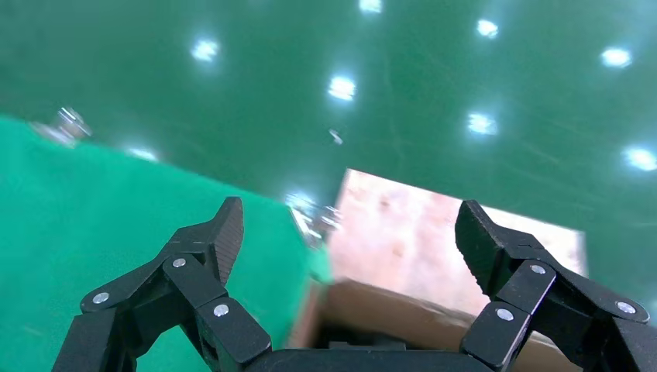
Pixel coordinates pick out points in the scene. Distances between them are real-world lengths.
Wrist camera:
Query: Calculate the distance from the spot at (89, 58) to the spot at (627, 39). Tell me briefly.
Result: It comes to 109.6 centimetres.
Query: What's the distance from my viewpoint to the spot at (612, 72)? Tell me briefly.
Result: Depth: 66.9 centimetres.
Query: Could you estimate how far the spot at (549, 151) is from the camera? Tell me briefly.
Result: Depth: 59.4 centimetres.
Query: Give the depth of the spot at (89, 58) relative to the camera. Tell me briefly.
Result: Somewhere near 65.5 centimetres.
